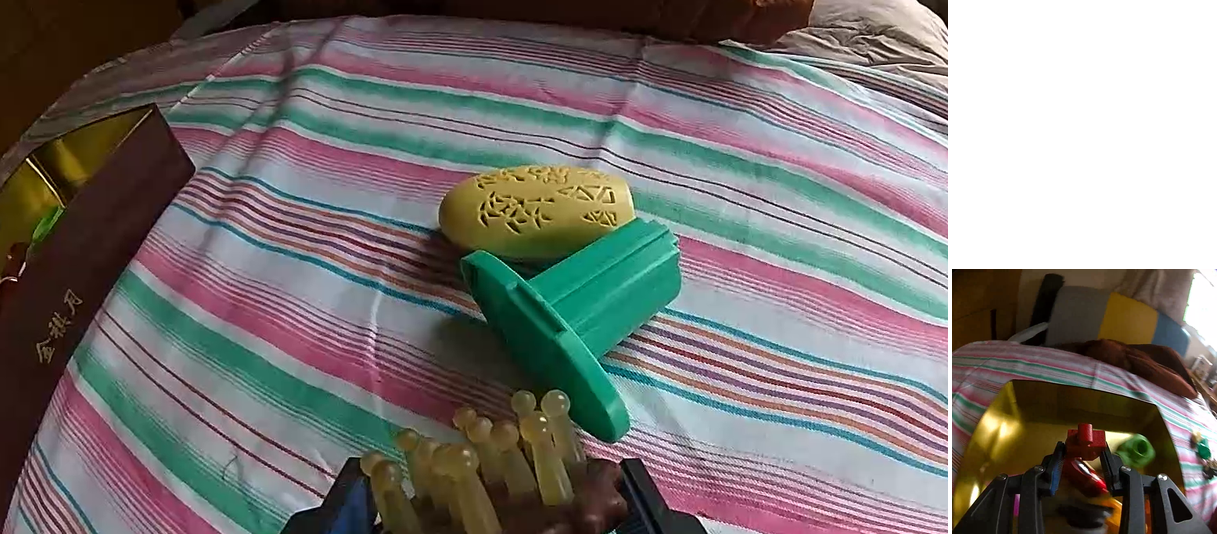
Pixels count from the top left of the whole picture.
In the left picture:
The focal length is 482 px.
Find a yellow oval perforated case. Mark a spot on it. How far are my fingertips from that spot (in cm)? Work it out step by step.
Where the fingertips would meet: pixel (497, 471), depth: about 12.9 cm
Yellow oval perforated case: pixel (535, 211), depth: about 16.7 cm
Ahead = object depth - fingertip depth = 16.7 - 12.9 = 3.8 cm
Right of the fingertips: about 1.4 cm
Down from the fingertips: about -8.2 cm
Straight-line distance = sqrt(ahead^2 + right^2 + down^2) = sqrt(3.8^2 + 1.4^2 + (-8.2)^2) = 9.1 cm
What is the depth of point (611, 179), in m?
0.175
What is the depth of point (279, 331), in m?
0.176
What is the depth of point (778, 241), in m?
0.180
